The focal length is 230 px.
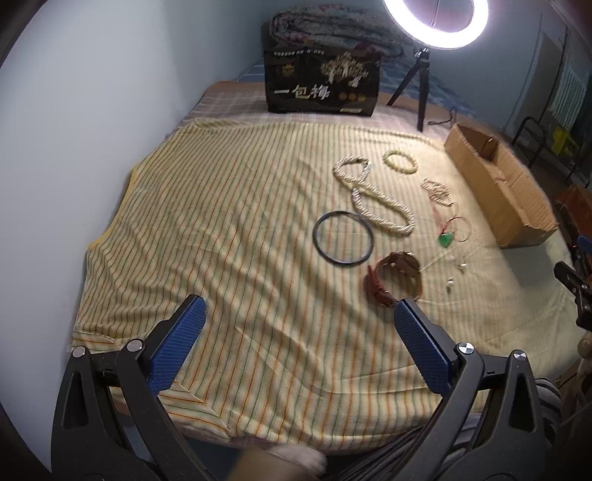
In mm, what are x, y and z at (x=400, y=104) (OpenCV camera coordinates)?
(286, -356, 509)

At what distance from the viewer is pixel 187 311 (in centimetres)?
8.9

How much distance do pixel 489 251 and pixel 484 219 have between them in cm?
6.3

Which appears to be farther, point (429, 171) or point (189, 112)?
point (189, 112)

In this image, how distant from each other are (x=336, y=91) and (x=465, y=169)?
29.6 centimetres

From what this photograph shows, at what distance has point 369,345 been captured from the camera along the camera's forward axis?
191mm

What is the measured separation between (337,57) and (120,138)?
0.417 metres

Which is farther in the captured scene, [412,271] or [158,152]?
[158,152]

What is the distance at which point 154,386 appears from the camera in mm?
54

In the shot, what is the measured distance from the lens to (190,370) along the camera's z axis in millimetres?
170

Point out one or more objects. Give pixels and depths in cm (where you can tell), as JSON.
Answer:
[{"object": "black printed box", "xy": [322, 87], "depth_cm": 39.3}, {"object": "tripod", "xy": [422, 74], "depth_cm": 35.8}, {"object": "smaller bead bracelet", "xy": [437, 191]}, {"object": "brown watch", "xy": [395, 278], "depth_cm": 22.9}, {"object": "pale bead bracelet", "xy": [400, 160]}, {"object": "striped yellow cloth", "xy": [222, 241], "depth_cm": 25.1}]

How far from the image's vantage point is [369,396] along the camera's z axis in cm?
16.1

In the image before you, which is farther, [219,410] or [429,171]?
[429,171]

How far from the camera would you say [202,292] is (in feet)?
0.704

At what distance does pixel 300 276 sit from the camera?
0.230 m

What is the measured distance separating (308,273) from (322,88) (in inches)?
14.76

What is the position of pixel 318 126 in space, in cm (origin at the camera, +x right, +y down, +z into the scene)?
(4.1, -20.0, 39.2)

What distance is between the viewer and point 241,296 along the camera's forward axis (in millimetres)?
215
